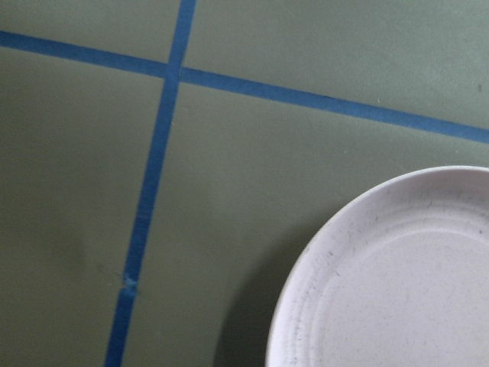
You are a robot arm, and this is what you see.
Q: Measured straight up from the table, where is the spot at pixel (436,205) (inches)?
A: It's 0.6 inches up.
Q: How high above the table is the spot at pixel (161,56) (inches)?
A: Its height is 0.0 inches.
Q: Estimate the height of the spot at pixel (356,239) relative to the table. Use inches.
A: It's 0.6 inches up.
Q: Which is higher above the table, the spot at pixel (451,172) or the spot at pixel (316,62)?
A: It's the spot at pixel (451,172).
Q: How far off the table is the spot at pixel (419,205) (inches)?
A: Its height is 0.7 inches.
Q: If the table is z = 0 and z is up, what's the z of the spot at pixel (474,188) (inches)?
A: Its height is 0.8 inches.
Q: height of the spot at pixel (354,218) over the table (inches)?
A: Its height is 0.9 inches.
